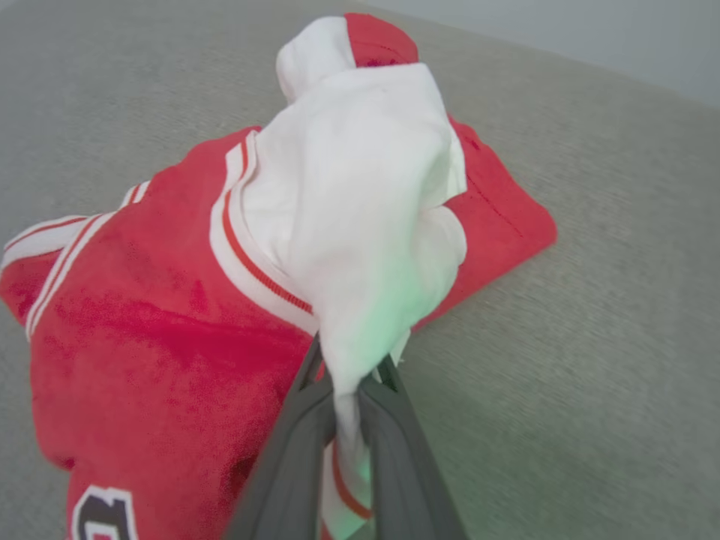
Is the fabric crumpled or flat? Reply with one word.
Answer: Crumpled
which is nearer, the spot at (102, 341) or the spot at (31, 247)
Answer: The spot at (102, 341)
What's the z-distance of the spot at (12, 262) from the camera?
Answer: 15.3 centimetres
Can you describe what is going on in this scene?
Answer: A two-jawed gripper is reaching in from the bottom of the view and pinching a piece of red and white clothing with striped trim. The fabric is bunched up on a plain grey surface. A paler area shows in the top right corner.
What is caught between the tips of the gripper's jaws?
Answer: White part of the fabric
